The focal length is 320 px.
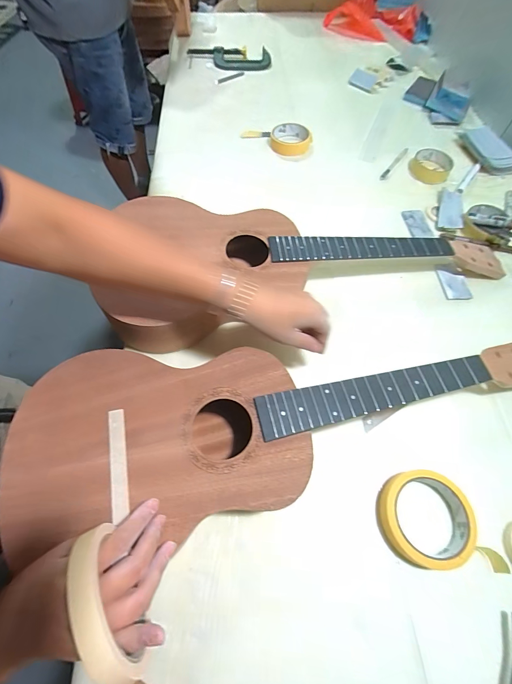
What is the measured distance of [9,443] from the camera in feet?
1.018

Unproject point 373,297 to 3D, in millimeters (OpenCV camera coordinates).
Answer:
(194, -73, 523)

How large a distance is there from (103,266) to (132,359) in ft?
0.359

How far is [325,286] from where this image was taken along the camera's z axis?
526 mm

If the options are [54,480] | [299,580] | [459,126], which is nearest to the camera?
[54,480]

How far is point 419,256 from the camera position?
0.490m

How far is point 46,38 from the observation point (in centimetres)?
93.9

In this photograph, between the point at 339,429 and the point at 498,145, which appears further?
the point at 498,145

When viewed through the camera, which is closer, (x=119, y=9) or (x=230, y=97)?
(x=230, y=97)

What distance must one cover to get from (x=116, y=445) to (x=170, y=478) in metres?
0.065

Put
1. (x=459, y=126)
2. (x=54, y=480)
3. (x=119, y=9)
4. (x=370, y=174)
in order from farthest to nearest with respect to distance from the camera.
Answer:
1. (x=119, y=9)
2. (x=459, y=126)
3. (x=370, y=174)
4. (x=54, y=480)

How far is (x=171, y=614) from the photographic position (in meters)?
0.317

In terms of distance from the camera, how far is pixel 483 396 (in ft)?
1.435

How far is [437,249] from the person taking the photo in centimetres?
47.8

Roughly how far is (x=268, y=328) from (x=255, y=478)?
6.03 inches

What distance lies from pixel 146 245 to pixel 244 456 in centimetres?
22.8

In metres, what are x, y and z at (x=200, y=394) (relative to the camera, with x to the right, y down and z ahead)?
(-0.061, 0.058, 0.348)

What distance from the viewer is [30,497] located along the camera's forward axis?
293 mm

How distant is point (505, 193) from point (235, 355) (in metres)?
0.653

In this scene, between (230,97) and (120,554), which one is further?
(230,97)

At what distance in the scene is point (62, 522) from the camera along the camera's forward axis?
0.285 meters

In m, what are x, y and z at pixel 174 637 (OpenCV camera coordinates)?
(-0.080, 0.290, 0.310)

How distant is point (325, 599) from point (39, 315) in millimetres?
712
